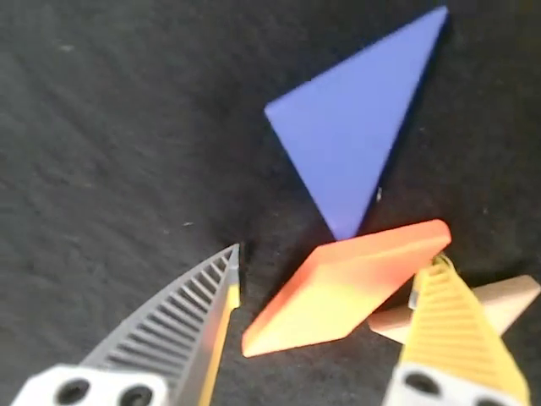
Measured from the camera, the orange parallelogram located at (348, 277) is 10.8 cm away.
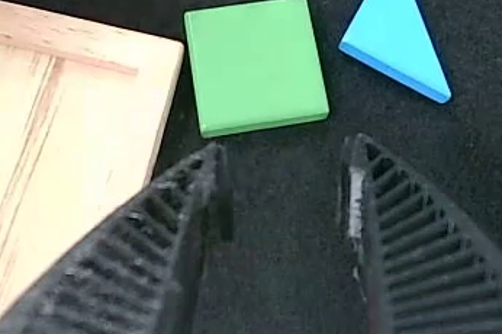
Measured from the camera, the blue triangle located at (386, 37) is 18.7 cm away.
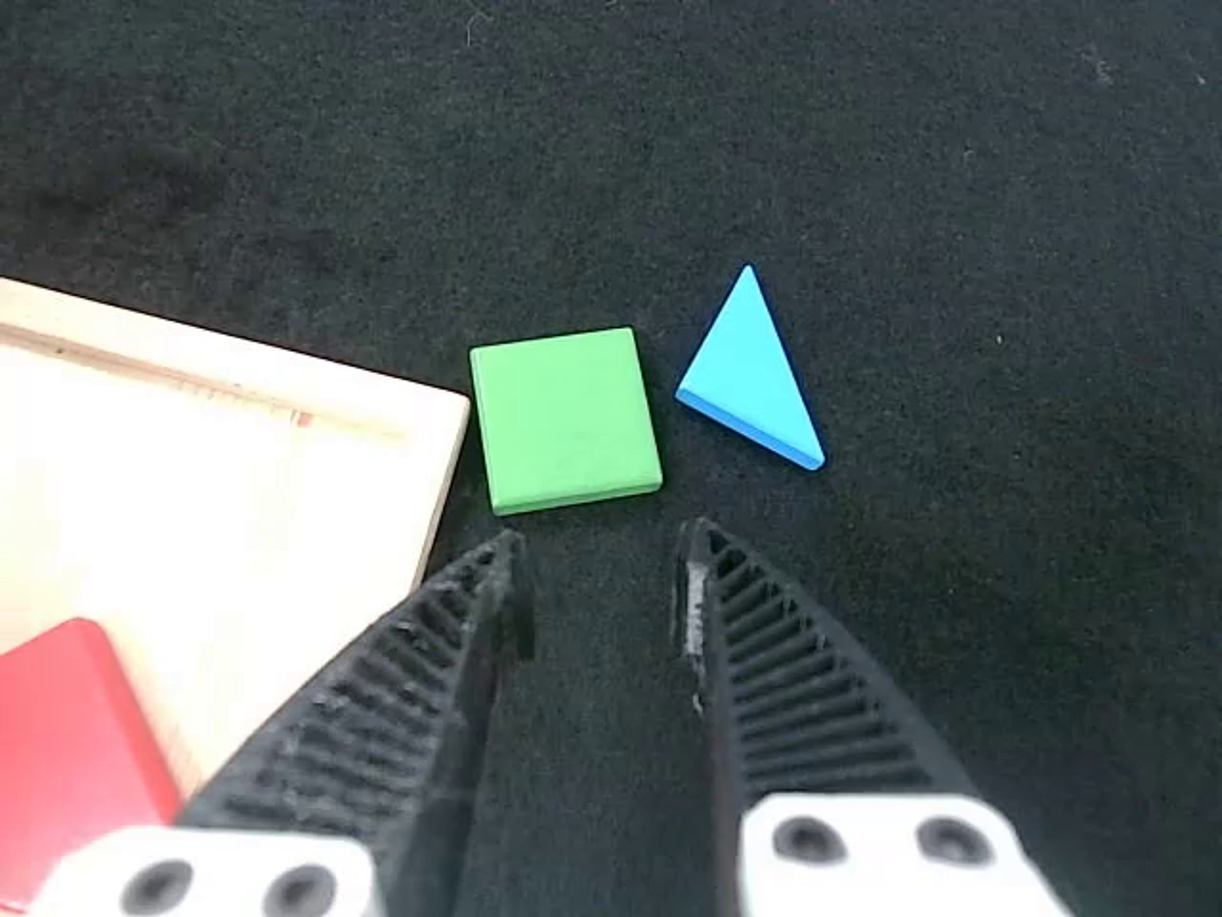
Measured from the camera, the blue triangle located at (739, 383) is 18.5 cm away.
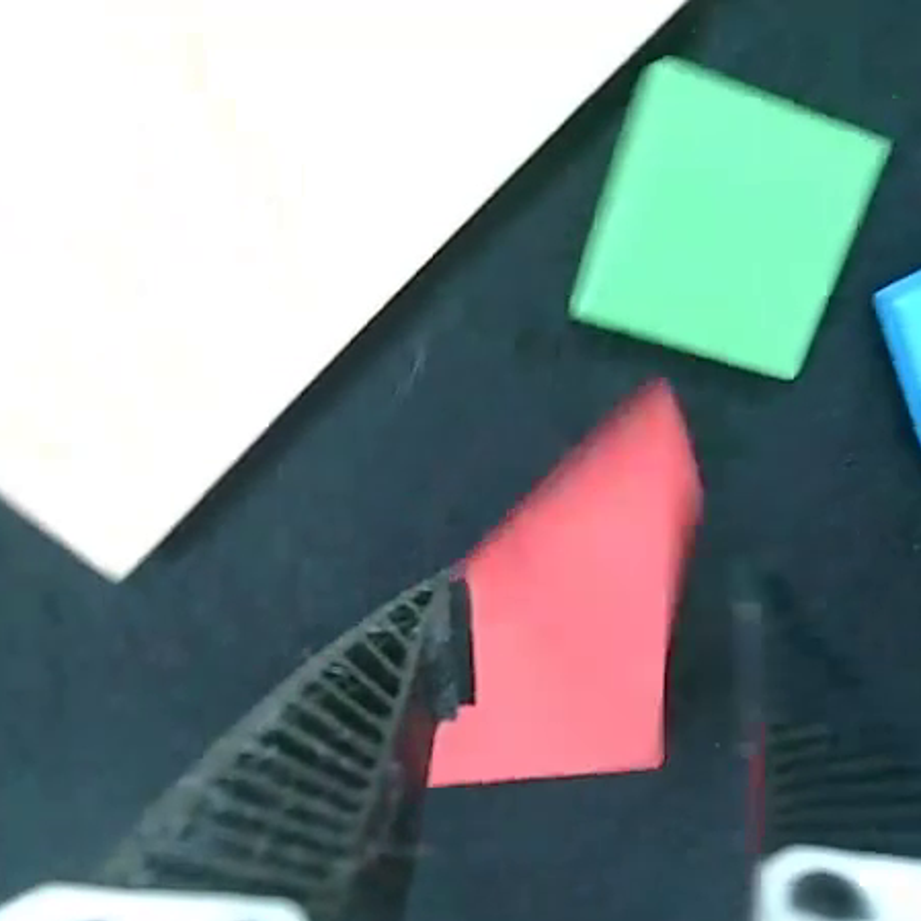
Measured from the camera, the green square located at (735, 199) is 13.3 cm away.
